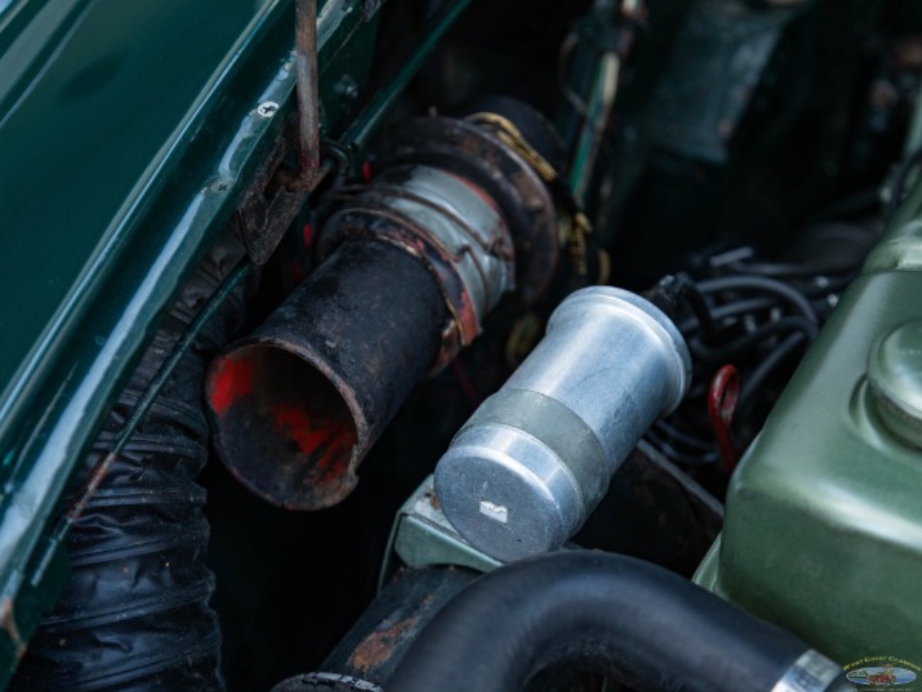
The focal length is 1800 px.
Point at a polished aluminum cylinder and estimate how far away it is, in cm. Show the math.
Position in the image: (561, 425)
Endpoints: (469, 542), (656, 308)
Span in pixels = sqrt((656 - 469)^2 + (542 - 308)^2) = 300 px
Real span ≈ 11.1 cm
Depth = focal length * real span / span in pixels = 1800 * 11.1 / 300 = 66.6 cm
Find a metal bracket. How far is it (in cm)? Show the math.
Position in the image: (429, 538)
Endpoints: (394, 523), (498, 566)
Span in pixels = sqrt((498 - 394)^2 + (566 - 523)^2) = 113 px
Real span ≈ 4.5 cm
Depth = focal length * real span / span in pixels = 1800 * 4.5 / 113 = 71.7 cm
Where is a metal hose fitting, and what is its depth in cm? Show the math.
Position in the image: (381, 309)
Endpoints: (240, 479), (510, 149)
Span in pixels = sqrt((510 - 240)^2 + (479 - 149)^2) = 426 px
Real span ≈ 17.9 cm
Depth = focal length * real span / span in pixels = 1800 * 17.9 / 426 = 75.6 cm
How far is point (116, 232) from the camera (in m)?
0.640
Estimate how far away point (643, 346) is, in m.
0.685
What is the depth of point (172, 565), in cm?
67.6
